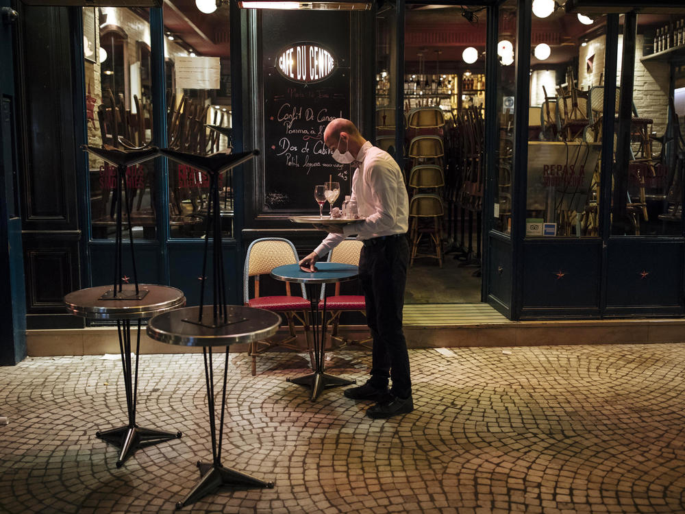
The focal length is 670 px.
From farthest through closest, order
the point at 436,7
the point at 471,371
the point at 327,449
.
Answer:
the point at 436,7 > the point at 471,371 > the point at 327,449

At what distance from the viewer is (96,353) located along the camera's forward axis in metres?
5.91

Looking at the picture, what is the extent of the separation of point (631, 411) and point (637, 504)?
1.37 m

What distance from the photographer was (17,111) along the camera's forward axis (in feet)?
18.6

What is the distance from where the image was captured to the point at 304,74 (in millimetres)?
5906

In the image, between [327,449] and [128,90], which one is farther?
[128,90]

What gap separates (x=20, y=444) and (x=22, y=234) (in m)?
2.38

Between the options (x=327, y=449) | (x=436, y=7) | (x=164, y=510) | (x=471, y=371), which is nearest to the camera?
(x=164, y=510)

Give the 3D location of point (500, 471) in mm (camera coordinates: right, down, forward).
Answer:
(868, 1177, 3699)

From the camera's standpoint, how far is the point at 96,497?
3.40 metres

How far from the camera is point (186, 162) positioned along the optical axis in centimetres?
320

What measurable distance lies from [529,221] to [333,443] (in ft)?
10.8

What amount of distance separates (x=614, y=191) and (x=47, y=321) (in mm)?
5355

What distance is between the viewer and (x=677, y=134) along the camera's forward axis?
6426 millimetres

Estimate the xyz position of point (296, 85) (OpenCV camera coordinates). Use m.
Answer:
(-0.41, -1.51, 5.93)

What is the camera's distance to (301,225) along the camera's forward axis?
6164 millimetres

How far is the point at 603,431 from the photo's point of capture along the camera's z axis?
14.0 feet

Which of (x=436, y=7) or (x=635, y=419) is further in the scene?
(x=436, y=7)

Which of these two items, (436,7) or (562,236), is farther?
(436,7)

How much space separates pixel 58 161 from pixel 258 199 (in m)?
1.74

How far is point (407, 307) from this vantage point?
6.97m

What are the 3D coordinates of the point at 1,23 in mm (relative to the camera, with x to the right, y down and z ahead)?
(-2711, -1852, 5340)

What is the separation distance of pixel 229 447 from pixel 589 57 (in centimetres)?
484
